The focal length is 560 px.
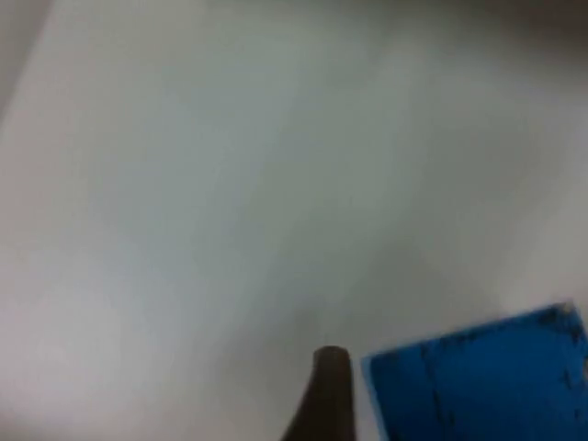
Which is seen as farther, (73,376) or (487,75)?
(487,75)

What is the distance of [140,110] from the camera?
222 mm

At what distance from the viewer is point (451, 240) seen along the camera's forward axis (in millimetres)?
199

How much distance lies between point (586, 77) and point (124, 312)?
0.19 m

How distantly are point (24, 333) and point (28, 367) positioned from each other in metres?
0.01

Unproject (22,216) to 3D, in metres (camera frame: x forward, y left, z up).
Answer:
(0.210, 0.100, 0.008)

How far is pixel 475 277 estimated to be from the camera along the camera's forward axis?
0.20m

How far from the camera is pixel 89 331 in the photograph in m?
0.19

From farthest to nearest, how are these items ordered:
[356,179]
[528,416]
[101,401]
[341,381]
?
[356,179]
[101,401]
[528,416]
[341,381]

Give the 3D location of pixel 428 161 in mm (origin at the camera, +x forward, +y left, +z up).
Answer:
(205, -49, 28)

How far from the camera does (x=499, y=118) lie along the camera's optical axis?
0.670 ft

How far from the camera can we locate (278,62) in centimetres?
21.9

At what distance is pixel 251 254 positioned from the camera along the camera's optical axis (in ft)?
0.66

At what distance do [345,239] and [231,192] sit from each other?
0.152 feet

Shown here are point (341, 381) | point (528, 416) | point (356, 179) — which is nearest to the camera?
point (341, 381)

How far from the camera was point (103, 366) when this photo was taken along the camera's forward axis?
0.19 meters

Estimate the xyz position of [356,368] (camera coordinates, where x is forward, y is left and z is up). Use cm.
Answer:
(18.5, -2.1, -4.4)

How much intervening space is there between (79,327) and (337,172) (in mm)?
107

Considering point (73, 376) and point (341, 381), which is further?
point (73, 376)

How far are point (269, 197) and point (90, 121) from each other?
0.259ft

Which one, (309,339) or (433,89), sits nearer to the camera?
(309,339)

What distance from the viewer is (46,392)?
0.19m
